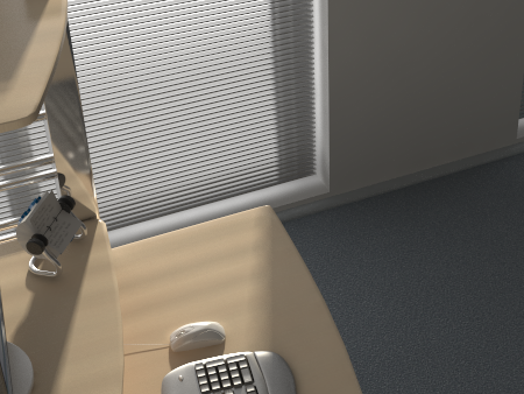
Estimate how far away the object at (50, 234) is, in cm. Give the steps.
Edge pixels: (70, 211), (30, 271)
Actual size ≈ 14.7 cm
Size in the image = √((70 − 30)² + (271 − 211)²) = 72 px
Focal length ≈ 1030 px
Depth = focal length × actual size / size in the image = 1030 × 14.7 / 72 = 210.3 cm
